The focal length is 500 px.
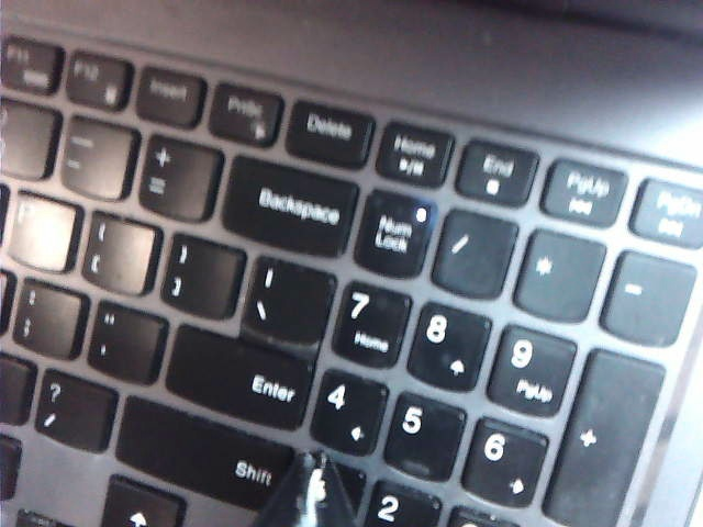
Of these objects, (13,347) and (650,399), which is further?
(13,347)

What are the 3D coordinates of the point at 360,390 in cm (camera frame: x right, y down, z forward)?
(0.1, 2.6, 10.0)

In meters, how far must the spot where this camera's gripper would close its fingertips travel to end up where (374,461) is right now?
0.014

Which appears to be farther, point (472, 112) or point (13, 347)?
point (13, 347)

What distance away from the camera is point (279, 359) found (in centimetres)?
10.3

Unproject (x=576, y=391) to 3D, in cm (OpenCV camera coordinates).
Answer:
(4.1, 2.4, 9.4)

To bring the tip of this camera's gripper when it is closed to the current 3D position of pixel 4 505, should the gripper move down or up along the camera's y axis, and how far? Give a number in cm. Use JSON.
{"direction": "down", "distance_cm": 2.0}

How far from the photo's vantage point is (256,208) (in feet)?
0.333

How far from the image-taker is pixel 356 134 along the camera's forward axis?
0.097 metres

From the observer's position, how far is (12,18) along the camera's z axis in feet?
0.351

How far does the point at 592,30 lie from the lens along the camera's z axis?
0.087 m

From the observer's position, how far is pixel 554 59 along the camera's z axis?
88 mm

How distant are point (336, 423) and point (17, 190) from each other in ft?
0.285

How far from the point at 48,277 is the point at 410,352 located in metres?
0.081

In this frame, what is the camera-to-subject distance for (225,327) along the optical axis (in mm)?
106

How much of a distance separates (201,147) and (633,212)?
0.083 meters

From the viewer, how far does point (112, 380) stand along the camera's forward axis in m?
0.111

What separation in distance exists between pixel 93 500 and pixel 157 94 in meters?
0.091

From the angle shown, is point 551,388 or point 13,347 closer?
point 551,388

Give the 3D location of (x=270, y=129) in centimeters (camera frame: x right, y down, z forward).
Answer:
(-1.7, -2.6, 9.9)

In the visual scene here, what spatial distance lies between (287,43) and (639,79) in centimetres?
6.4

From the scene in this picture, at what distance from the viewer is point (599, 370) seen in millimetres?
92

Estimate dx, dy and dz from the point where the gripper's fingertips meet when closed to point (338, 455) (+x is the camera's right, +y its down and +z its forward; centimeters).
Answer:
(0.5, 0.2, 0.7)

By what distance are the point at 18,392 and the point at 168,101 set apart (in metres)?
0.074

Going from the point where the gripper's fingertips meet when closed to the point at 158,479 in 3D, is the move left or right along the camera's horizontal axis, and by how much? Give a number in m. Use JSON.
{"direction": "left", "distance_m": 0.035}
